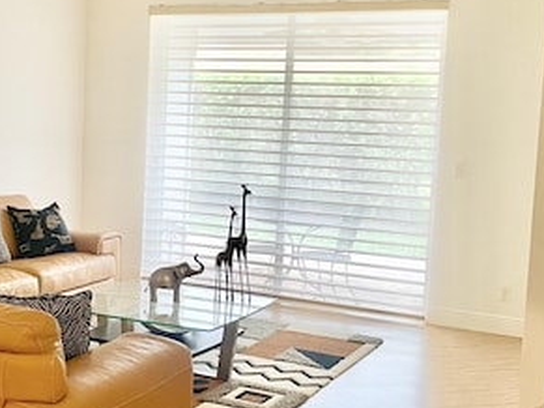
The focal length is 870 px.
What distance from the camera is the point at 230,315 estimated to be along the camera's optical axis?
468 cm

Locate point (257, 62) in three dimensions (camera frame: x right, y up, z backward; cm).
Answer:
(-13, 113, -705)

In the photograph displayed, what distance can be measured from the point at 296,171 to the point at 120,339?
3.69 m

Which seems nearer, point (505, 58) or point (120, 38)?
point (505, 58)

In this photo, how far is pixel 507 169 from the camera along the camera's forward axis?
636 cm

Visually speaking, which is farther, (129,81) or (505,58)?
(129,81)

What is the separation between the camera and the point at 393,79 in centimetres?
667

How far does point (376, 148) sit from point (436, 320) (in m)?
1.34

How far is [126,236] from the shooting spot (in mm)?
7546

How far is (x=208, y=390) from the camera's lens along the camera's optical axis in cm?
462

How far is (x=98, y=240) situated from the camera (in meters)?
6.37

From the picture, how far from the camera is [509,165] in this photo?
250 inches

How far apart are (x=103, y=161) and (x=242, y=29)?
170 centimetres

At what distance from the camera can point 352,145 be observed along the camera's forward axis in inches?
267

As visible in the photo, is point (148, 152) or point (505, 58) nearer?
point (505, 58)

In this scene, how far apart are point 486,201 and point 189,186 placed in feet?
7.80

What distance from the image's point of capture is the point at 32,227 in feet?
20.1

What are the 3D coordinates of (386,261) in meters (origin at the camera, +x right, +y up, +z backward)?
(0.84, -0.43, -6.77)

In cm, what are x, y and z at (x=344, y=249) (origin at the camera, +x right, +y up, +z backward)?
(55, -35, -687)

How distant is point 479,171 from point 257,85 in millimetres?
1835

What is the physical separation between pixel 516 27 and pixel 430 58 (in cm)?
61
